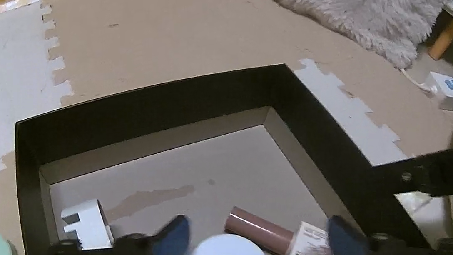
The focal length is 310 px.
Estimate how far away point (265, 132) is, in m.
0.271
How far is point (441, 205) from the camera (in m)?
0.276
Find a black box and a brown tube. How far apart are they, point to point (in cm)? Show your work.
Black box: at (160, 99), depth ≈ 19.5 cm
Brown tube: at (260, 229), depth ≈ 19.5 cm
Difference across the image ≈ 10.6 cm
Depth difference = 19.5 − 19.5 = 0.0 cm
Total distance = √(difference across the image² + depth difference²) = √(10.6² + 0.0²) = 10.6 cm
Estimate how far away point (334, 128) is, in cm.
20.6
